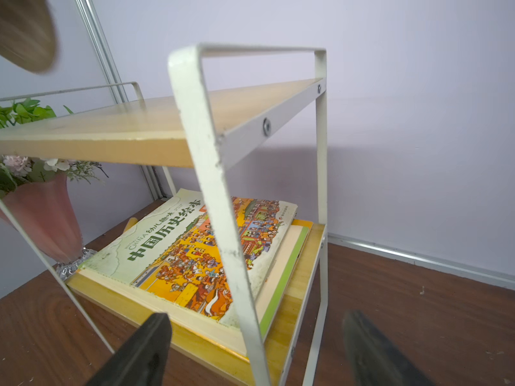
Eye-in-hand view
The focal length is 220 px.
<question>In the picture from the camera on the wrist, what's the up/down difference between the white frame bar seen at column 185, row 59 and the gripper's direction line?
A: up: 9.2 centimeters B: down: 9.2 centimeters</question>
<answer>A</answer>
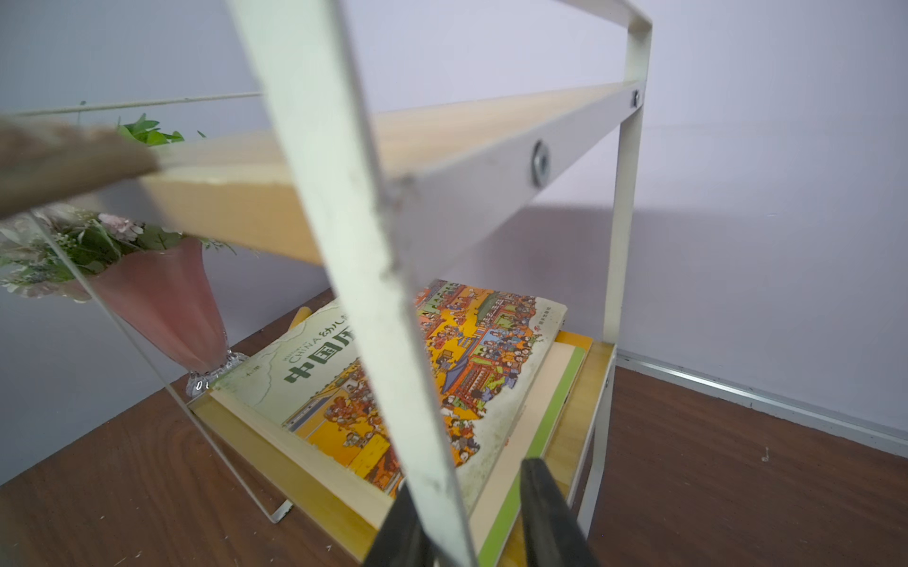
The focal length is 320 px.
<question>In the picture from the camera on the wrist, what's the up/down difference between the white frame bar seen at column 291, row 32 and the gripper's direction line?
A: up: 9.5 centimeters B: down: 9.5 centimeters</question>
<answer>A</answer>
